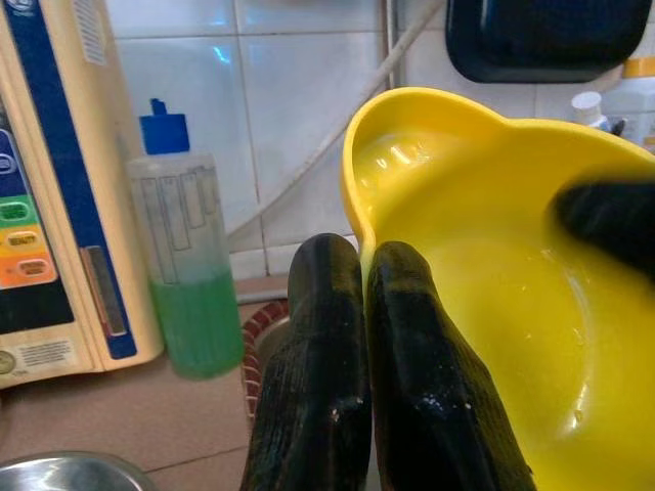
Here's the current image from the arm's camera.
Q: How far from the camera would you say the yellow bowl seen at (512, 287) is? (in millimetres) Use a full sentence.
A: The yellow bowl seen at (512, 287) is at a depth of 155 millimetres.
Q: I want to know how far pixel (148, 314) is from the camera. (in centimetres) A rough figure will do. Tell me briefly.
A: Pixel (148, 314) appears at a camera distance of 30 centimetres.
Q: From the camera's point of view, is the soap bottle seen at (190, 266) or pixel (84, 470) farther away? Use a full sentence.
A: Between pixel (84, 470) and the soap bottle seen at (190, 266), the one lying at greater depth is the soap bottle seen at (190, 266).
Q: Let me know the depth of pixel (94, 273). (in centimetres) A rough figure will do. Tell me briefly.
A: Pixel (94, 273) is at a depth of 27 centimetres.
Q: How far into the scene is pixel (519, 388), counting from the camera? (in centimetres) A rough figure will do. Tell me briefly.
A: The z-distance from the camera to pixel (519, 388) is 15 centimetres.
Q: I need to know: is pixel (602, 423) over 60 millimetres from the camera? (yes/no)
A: yes
